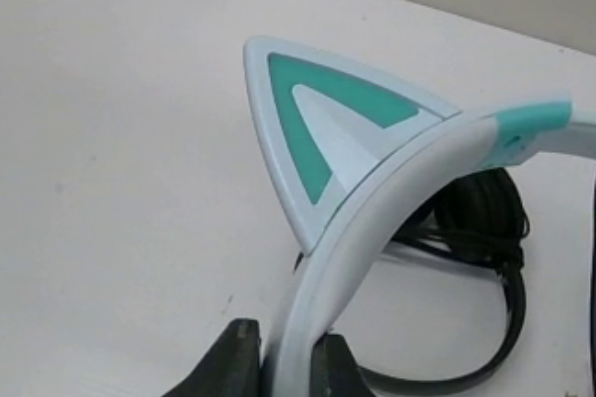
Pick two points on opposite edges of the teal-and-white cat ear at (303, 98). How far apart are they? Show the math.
Real size: about 4.0 cm
Endpoints: (250, 41), (371, 170)
Size in the image = sqrt((371 - 250)^2 + (170 - 41)^2) = 177 px
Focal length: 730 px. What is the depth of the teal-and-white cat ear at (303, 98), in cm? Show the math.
Distance = focal length * real size / size in the image = 730 * 4.0 / 177 = 16.5 cm
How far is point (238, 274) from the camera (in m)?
0.489
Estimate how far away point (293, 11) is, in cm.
61.0
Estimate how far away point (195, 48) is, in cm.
58.5
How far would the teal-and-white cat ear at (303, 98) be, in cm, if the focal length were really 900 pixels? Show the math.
Distance = focal length * real size / size in the image = 900 * 4.0 / 177 = 20.3 cm
